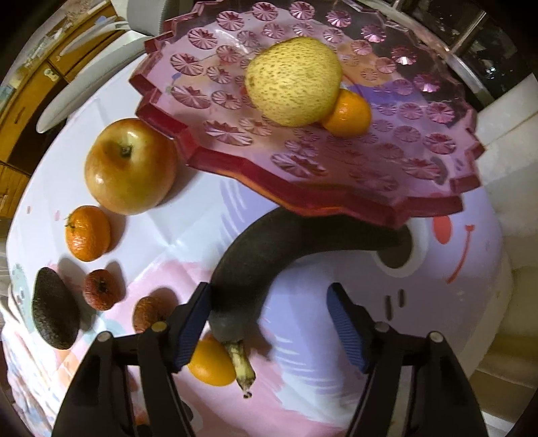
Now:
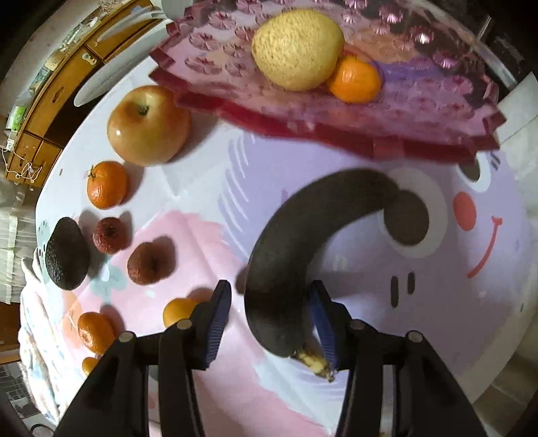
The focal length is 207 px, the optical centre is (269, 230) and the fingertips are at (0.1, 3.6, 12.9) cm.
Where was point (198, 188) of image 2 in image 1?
[193, 235]
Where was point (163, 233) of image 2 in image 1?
[162, 284]
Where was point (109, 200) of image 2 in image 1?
[94, 252]
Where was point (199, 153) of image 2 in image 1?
[188, 195]
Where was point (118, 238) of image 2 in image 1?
[112, 293]
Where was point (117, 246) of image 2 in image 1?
[112, 301]
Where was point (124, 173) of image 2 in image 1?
[105, 220]
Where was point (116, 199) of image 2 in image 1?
[101, 250]
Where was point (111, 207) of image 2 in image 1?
[95, 259]
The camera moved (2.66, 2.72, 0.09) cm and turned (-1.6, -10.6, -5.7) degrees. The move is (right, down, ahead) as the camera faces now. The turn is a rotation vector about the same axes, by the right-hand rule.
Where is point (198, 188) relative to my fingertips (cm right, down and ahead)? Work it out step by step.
Same point in image 1: (193, 235)
Lens distortion: small
Corrected for the turn = (193, 235) rotated by (1.6, 10.6, 5.7) degrees = (234, 224)
Shift in x = 234 - 198 = 36 px
Pixels from centre = 234 - 269 = -35 px
Depth = (focal length * move right - pixels from centre * move ahead) / shift = (207 * 2.66 - (-35) * 0.09) / 36 = (550.62 - (-3.15)) / 36 = 553.77 / 36 = 15.4 cm
Right of the camera ~ -5.6 cm
Down from the camera ~ -3.4 cm
From the fingertips = (right, down, depth) - fingertips = (-5.6, -3.4, 15.4) - (0.1, 3.6, 12.9) = (-5.7, -7.0, 2.5) cm
Would the fingertips close on that exact spot? no
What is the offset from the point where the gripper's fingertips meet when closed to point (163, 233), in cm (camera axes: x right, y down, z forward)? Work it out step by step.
Same point in image 1: (162, 284)
Lens distortion: large, but it mostly cancels out here
Corrected for the turn = (162, 284) rotated by (1.6, 10.6, 5.7) degrees = (203, 266)
Shift in x = 203 - 163 = 40 px
Pixels from centre = 203 - 269 = -66 px
Depth = (focal length * move right - pixels from centre * move ahead) / shift = (207 * 2.66 - (-66) * 0.09) / 40 = (550.62 - (-5.94)) / 40 = 556.56 / 40 = 13.9 cm
Right of the camera ~ -7.8 cm
Down from the camera ~ 0.2 cm
From the fingertips = (right, down, depth) - fingertips = (-7.8, 0.2, 13.9) - (0.1, 3.6, 12.9) = (-7.9, -3.4, 1.0) cm
Would the fingertips close on that exact spot? no
